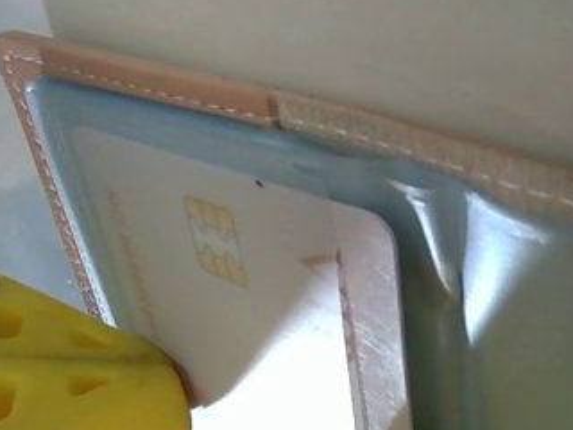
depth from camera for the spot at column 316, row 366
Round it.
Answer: It's about 0.09 meters away.
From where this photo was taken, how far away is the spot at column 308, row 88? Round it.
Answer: That's 0.08 meters.
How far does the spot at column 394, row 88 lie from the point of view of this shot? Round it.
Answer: Depth: 0.07 meters.
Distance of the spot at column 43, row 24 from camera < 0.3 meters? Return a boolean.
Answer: true
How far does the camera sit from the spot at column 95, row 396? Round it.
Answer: Approximately 0.10 meters.
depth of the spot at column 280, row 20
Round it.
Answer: That's 0.08 meters.
